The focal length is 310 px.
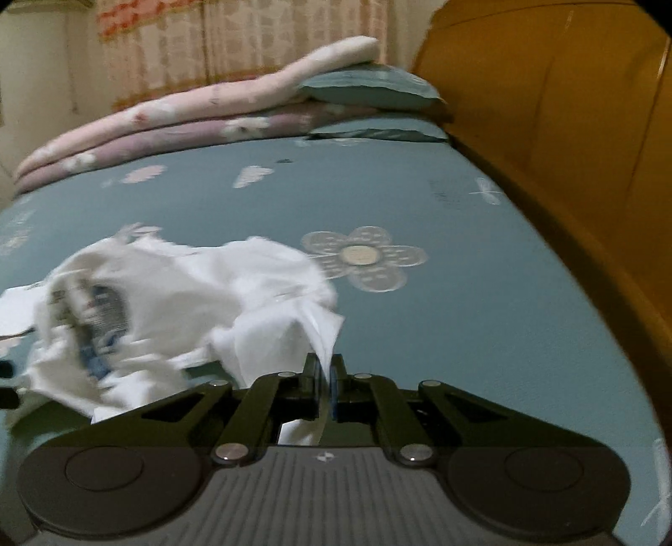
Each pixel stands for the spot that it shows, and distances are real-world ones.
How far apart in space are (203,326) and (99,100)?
3.04m

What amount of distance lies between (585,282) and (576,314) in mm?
68

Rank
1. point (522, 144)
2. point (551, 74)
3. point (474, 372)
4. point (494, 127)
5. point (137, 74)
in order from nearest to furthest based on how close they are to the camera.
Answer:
point (474, 372) < point (551, 74) < point (522, 144) < point (494, 127) < point (137, 74)

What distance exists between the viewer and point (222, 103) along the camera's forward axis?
2.783 feet

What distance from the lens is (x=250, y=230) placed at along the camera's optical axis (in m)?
0.45

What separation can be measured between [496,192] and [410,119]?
1.509 ft

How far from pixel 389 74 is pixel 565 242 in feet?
2.39

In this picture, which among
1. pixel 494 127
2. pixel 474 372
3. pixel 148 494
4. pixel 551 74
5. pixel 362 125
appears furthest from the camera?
pixel 362 125

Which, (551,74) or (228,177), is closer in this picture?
(551,74)

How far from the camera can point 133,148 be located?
2.944 ft

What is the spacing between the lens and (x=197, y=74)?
1.85 meters

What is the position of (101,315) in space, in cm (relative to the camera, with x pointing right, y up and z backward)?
(-16.9, -1.9, -19.2)

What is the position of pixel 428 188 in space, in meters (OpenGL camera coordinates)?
(0.193, 0.194, -0.556)

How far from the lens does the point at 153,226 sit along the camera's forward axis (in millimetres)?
480

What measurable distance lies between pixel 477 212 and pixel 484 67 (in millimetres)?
477

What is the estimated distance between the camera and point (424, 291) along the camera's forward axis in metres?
0.33

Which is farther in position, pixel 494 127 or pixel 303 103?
pixel 303 103

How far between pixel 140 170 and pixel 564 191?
41.04 inches

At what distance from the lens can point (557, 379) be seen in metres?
0.23

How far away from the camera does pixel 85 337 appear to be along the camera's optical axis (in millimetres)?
189

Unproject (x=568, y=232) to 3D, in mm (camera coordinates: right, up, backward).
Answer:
(354, 85, -356)

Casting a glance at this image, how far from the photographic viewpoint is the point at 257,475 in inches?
1.96
